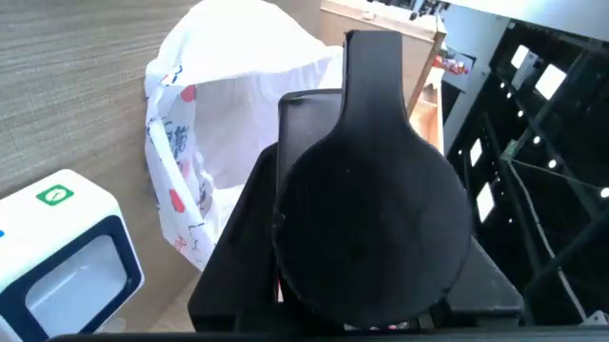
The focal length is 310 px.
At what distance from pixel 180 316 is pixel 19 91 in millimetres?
421

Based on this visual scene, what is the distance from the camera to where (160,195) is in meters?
0.32

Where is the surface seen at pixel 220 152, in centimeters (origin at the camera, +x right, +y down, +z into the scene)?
(-12.3, -2.6, 45.7)

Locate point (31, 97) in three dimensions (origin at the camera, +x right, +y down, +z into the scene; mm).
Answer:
(-180, -48, 203)

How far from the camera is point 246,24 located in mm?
293

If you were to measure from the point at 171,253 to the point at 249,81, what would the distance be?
10.92 inches

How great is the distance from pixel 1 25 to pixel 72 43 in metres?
0.04

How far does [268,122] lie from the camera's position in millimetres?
476

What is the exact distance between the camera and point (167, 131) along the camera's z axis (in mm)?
330

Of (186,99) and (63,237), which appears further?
(186,99)

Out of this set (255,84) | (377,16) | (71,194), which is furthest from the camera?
(377,16)

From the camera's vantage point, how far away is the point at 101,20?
22.6cm

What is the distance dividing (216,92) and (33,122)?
0.21m

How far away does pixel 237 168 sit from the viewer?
500 millimetres

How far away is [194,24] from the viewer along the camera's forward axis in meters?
0.28

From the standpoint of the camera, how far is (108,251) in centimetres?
23.9

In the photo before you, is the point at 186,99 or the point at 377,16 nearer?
the point at 186,99

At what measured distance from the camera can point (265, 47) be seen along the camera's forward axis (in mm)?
299

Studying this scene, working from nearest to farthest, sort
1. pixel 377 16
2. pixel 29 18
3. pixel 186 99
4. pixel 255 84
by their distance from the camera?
pixel 29 18 → pixel 186 99 → pixel 255 84 → pixel 377 16

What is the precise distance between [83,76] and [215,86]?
0.571 ft

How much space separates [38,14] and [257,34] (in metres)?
0.16

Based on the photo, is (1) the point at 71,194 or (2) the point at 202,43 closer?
(1) the point at 71,194

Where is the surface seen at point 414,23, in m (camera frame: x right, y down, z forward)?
(0.234, -0.311, 0.651)
